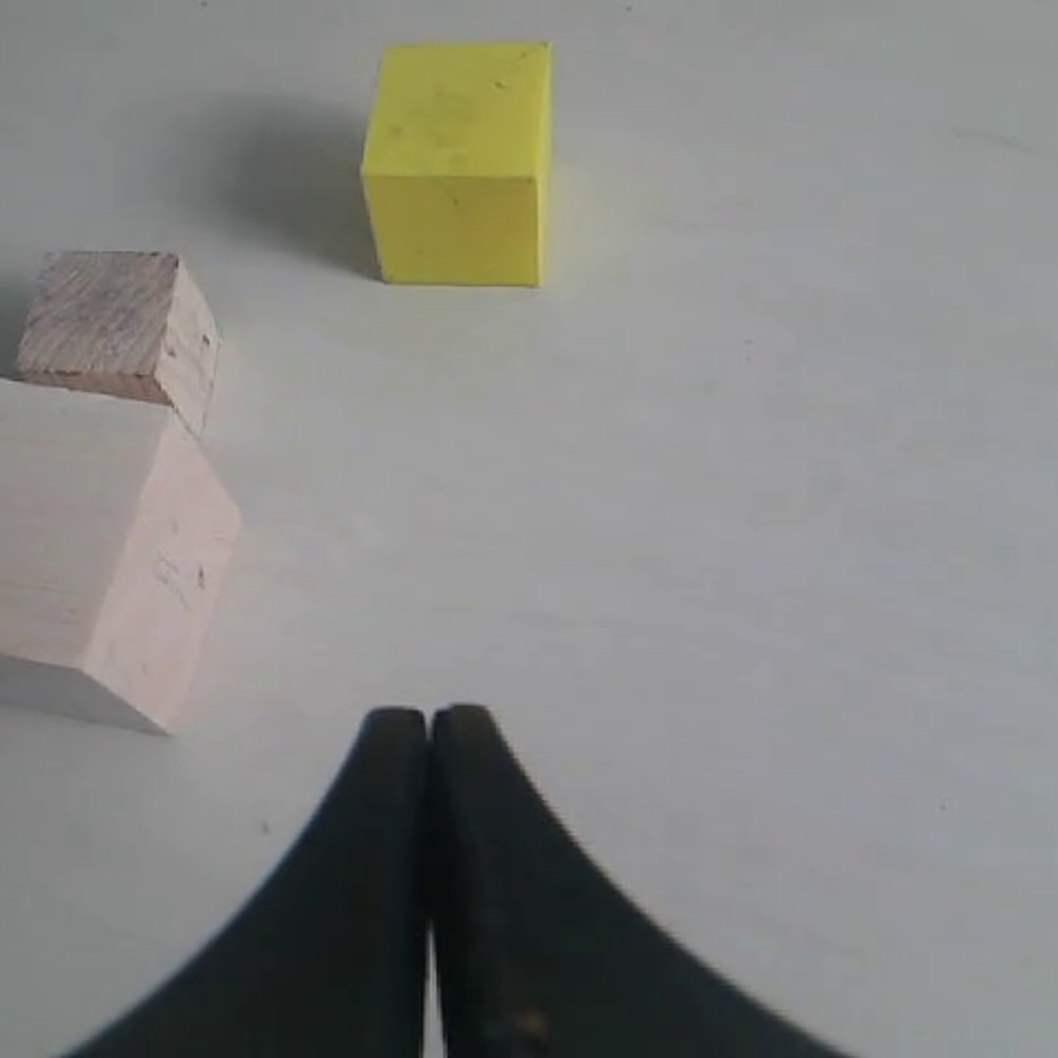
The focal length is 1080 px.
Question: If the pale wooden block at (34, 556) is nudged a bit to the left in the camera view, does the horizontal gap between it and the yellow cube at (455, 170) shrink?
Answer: no

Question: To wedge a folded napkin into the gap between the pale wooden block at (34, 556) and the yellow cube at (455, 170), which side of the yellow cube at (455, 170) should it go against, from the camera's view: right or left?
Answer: left

